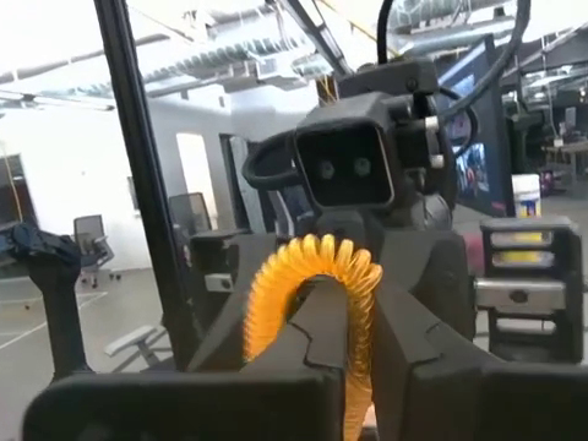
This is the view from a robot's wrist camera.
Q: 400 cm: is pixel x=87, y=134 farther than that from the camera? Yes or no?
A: yes
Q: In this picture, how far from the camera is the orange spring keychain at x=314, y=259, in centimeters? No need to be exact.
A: 10 cm
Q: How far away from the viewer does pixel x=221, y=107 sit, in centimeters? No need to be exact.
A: 536 cm
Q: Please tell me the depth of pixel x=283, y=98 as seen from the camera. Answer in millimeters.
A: 5330 mm
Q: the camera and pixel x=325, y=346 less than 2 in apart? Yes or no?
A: no
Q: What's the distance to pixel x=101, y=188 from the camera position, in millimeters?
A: 5225 mm
